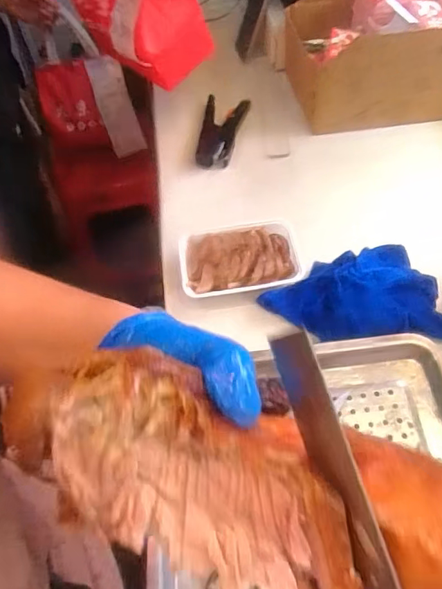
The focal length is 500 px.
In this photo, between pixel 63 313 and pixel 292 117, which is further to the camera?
pixel 292 117

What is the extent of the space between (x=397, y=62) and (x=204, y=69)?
1.330 ft

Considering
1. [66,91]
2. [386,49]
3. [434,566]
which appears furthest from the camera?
[66,91]

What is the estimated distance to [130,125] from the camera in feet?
4.042

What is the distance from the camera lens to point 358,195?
0.803 m

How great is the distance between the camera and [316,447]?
0.749ft

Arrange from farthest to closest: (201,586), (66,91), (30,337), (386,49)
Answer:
(66,91), (386,49), (201,586), (30,337)

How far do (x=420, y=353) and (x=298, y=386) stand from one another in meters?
0.412

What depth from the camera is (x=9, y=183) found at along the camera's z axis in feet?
3.144

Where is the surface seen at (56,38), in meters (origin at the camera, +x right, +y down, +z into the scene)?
(-0.495, -0.777, 1.429)

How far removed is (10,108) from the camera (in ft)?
2.784

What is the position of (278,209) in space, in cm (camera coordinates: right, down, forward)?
(9.7, -14.5, 81.0)

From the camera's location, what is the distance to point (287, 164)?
32.49 inches

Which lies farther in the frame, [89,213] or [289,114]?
[89,213]

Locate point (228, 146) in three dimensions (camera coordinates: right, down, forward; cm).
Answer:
(1.4, -25.4, 81.8)

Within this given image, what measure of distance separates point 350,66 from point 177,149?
0.317m

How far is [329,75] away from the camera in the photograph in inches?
29.22

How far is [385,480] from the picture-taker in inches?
9.05

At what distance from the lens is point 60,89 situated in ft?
3.966

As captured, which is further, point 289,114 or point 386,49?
point 289,114

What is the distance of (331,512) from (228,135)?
0.708m

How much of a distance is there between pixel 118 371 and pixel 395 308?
45.5cm

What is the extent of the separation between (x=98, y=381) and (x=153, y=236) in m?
1.070
